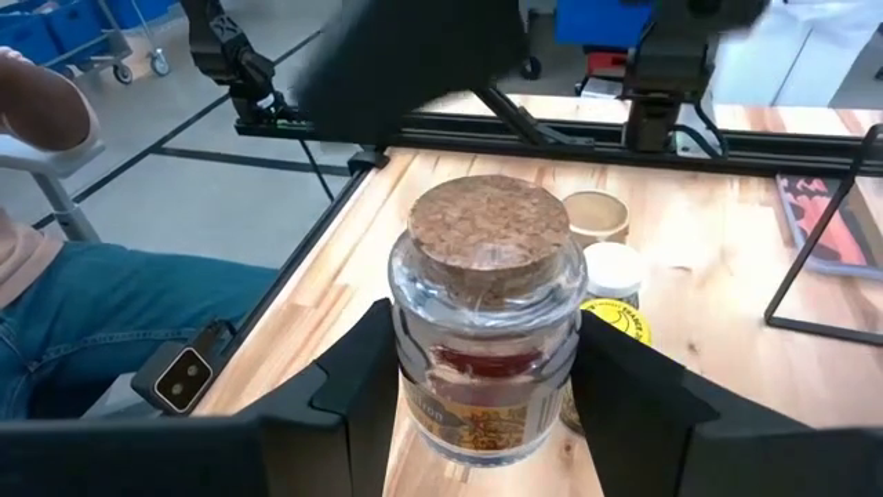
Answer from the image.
With +z pointing forward from the camera, does the small jar at x=614, y=264 have the lesser z coordinate compared with the cork stopper?
Answer: no
If the small jar at x=614, y=264 and the cork stopper were slid sideways until both sat on one line of sight from the camera, which would block the view of the other, the cork stopper or the small jar at x=614, y=264?
Answer: the cork stopper
